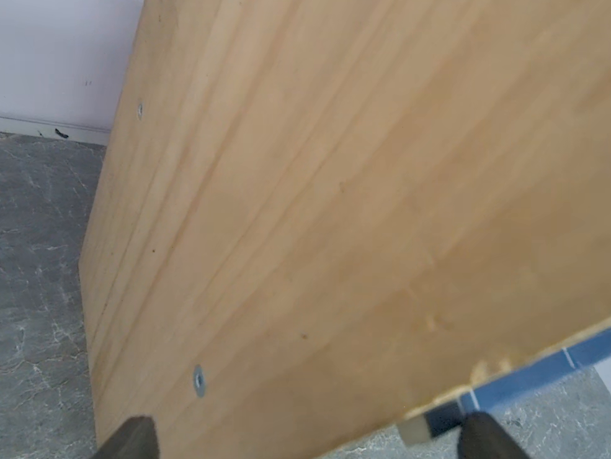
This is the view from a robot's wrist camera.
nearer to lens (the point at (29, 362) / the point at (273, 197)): The point at (273, 197)
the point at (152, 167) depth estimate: 193 mm
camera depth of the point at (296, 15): 101 mm
